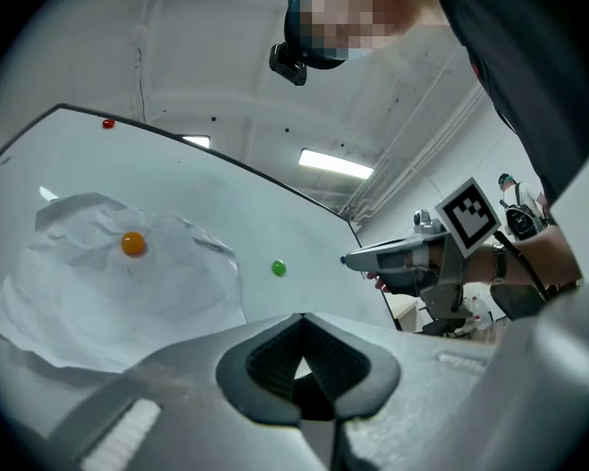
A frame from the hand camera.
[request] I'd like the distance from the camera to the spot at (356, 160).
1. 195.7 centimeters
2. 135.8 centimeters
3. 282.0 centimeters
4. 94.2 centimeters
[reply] 3
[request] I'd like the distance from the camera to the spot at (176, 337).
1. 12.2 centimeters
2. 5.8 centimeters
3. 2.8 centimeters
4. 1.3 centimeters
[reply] 1
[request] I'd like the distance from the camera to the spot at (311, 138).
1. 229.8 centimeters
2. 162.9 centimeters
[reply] 1
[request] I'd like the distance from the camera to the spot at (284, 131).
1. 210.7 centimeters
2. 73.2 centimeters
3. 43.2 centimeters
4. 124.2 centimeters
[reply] 1
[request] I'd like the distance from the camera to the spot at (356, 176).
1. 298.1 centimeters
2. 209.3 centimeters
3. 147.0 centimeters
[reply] 2
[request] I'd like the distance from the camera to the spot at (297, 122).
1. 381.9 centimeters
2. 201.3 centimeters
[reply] 2
